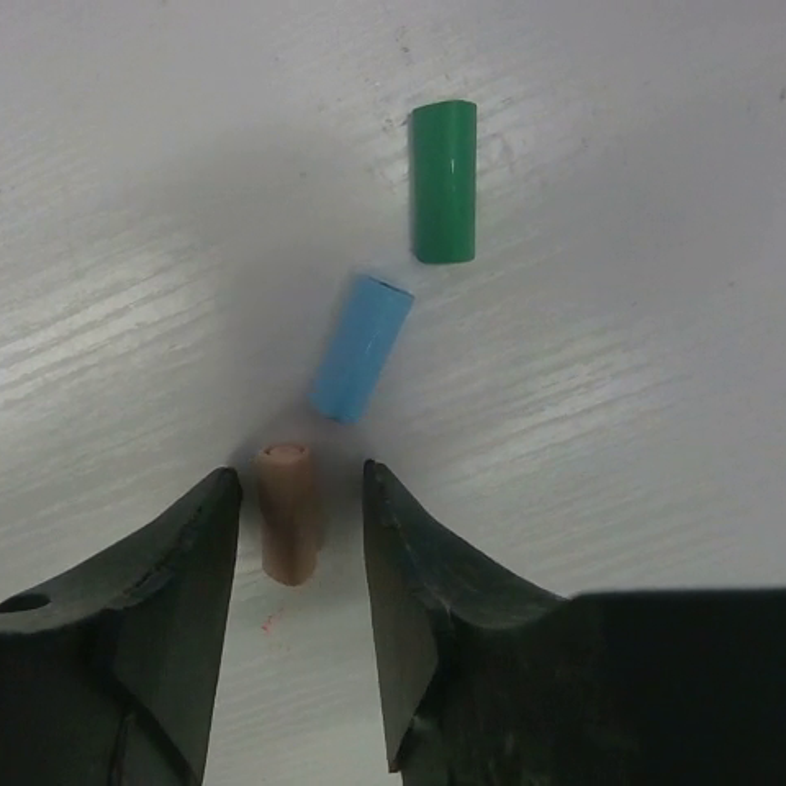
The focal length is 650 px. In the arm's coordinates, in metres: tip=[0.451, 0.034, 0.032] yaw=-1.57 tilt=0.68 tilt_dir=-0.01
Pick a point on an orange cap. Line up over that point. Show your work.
Orange cap: pixel (289, 513)
Where the gripper would land: (299, 481)
Error right in the picture ≈ -0.002 m
Error up in the picture ≈ -0.006 m
Picture right, in the arm's axes = (cos(yaw), sin(yaw)) = (cos(-1.57), sin(-1.57)) = (0.001, -1.000)
Picture up, in the arm's axes = (-sin(yaw), cos(yaw)) = (1.000, 0.001)
Move = error right · picture right + error up · picture up = -0.002 · (0.001, -1.000) + (-0.006) · (1.000, 0.001) = (-0.006, 0.002) m
Goal = tip + move = (0.451, 0.034) + (-0.006, 0.002) = (0.445, 0.036) m
Length of the move = √((-0.006)² + 0.002²) = 0.006 m
Lined up to begin with (within 0.02 m)? 0.006 < 0.02, so yes
